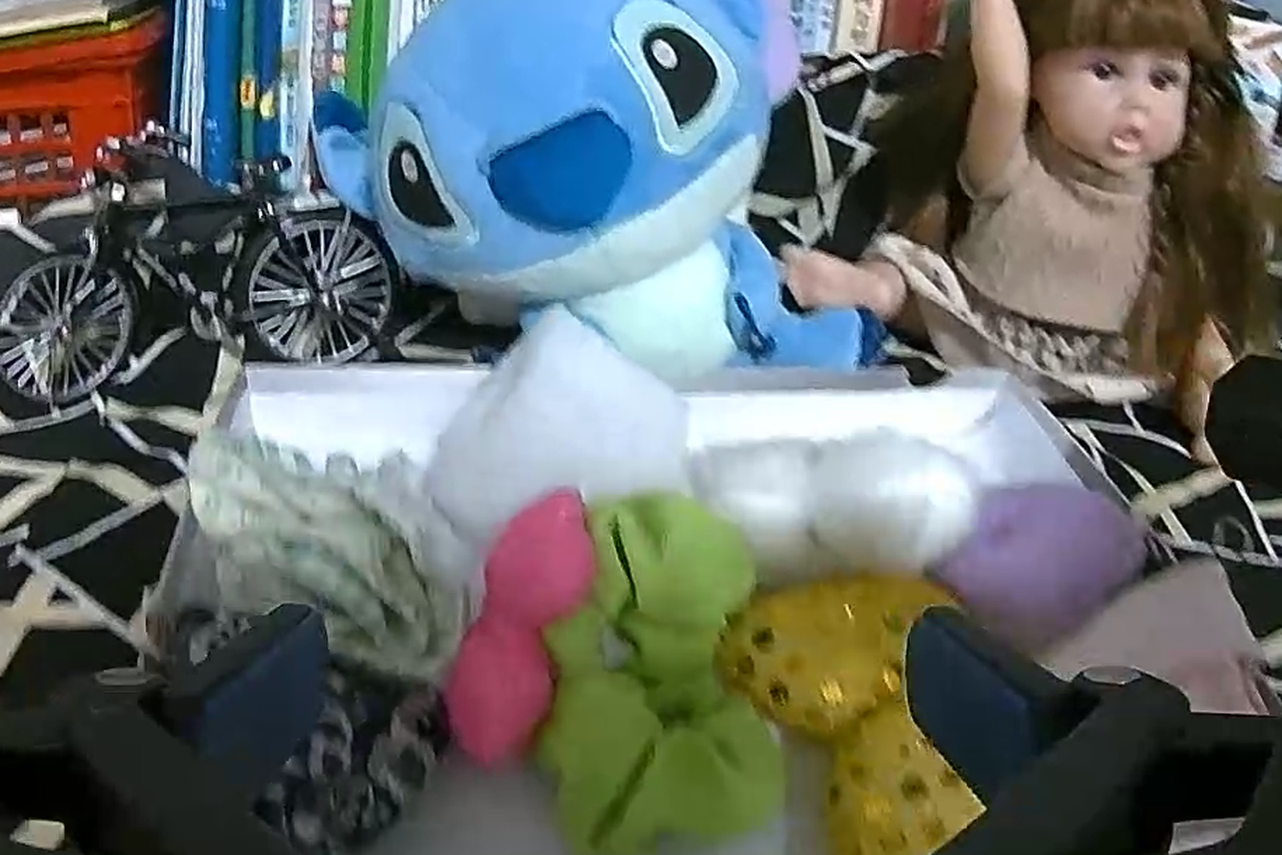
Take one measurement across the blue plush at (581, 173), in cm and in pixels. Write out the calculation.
Real size ≈ 14.5 cm
Opposite edges: (378, 222), (766, 130)
Size in the image = √((766 − 378)² + (222 − 130)²) = 399 px
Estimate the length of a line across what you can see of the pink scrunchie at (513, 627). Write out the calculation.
Real size ≈ 7.0 cm
Opposite edges: (474, 763), (566, 489)
Size in the image = √((566 − 474)² + (763 − 489)²) = 289 px
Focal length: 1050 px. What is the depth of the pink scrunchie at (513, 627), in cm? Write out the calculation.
Depth = focal length × real size / size in the image = 1050 × 7.0 / 289 = 25.4 cm
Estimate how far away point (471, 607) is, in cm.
25.0
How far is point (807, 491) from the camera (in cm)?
28.9
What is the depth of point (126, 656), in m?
0.271
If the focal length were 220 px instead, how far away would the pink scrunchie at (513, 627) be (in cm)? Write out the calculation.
Depth = focal length × real size / size in the image = 220 × 7.0 / 289 = 5.3 cm
